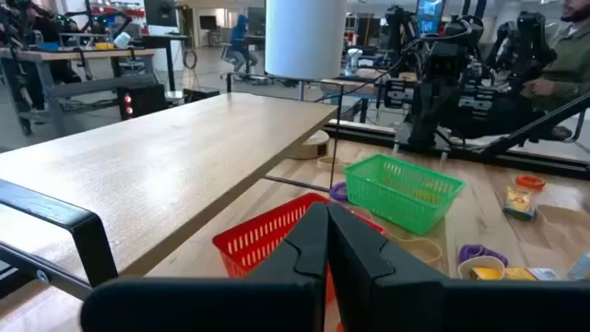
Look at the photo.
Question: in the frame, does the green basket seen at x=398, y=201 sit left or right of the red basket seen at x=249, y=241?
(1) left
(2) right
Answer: 2

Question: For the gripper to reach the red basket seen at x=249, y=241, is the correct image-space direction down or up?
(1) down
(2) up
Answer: 1

